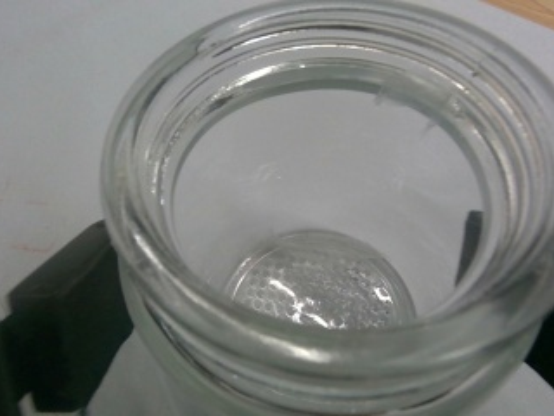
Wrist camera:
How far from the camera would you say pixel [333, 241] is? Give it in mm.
~148 millimeters

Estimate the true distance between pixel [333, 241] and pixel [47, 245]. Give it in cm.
~11.9 centimeters

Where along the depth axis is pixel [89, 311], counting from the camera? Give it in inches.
~2.6 inches

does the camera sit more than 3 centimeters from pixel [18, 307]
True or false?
true

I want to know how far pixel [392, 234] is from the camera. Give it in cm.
~15.6 centimeters

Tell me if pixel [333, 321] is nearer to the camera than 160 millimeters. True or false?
true

